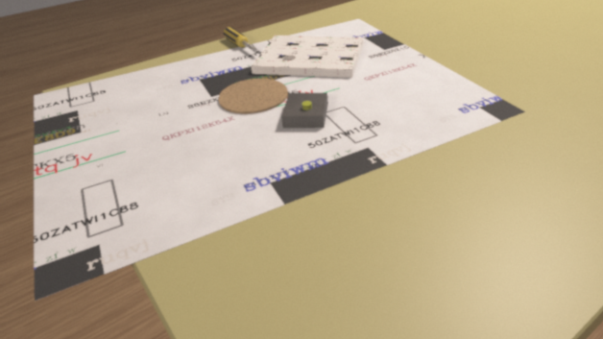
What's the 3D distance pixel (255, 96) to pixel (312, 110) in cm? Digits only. 11
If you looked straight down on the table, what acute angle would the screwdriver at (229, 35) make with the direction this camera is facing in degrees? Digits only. 27
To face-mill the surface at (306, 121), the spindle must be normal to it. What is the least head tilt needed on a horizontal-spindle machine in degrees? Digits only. 1
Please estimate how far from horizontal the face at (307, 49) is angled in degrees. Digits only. 0
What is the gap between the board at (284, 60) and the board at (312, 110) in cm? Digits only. 8
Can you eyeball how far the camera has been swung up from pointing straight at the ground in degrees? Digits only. 53
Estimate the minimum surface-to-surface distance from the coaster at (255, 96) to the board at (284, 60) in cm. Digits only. 2
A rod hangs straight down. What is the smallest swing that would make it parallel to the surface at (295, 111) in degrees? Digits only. 88
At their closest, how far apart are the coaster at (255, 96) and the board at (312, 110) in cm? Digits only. 1
